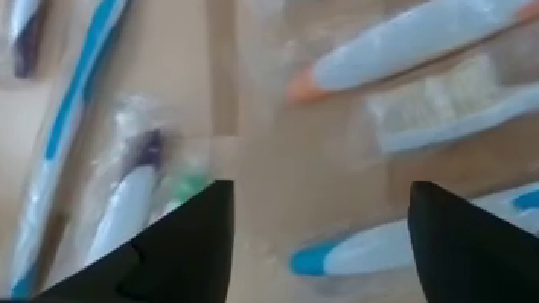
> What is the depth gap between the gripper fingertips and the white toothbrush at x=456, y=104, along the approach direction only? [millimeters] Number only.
17
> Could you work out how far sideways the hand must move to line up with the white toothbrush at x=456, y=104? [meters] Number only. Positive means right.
0.03
